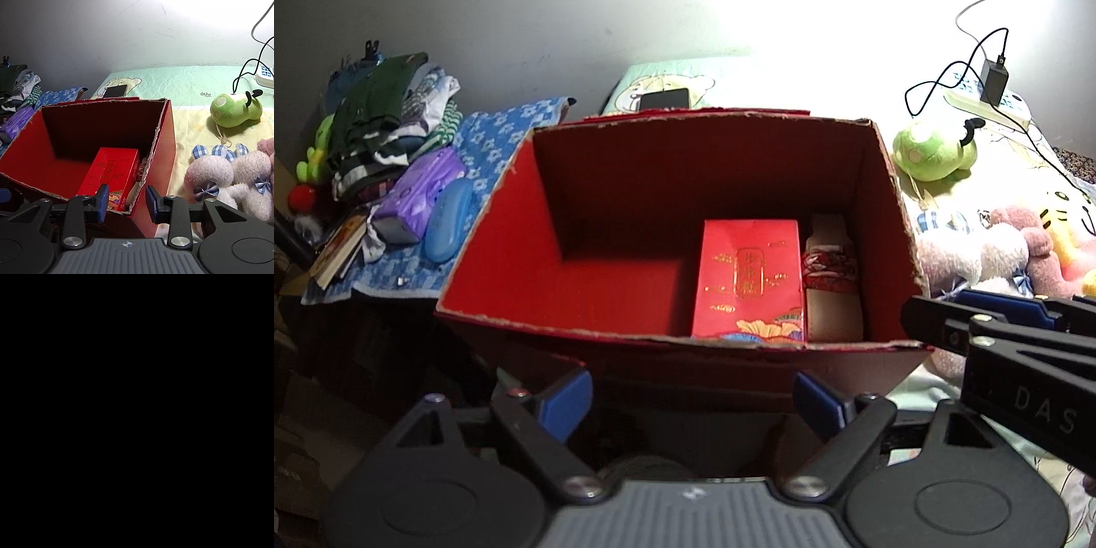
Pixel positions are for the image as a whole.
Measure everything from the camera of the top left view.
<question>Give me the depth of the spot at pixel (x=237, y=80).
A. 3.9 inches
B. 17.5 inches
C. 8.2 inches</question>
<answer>B.</answer>
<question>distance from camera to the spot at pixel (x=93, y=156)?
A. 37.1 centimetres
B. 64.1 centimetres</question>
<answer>A.</answer>
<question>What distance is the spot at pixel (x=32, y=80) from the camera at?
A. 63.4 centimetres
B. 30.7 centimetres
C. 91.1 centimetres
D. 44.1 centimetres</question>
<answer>A.</answer>
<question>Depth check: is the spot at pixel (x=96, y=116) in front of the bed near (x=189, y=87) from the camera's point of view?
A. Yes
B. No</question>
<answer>A.</answer>
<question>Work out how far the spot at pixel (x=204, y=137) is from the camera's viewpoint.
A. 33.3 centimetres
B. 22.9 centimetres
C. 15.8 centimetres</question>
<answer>A.</answer>
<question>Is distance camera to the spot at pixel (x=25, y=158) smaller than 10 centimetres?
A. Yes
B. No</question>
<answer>B.</answer>
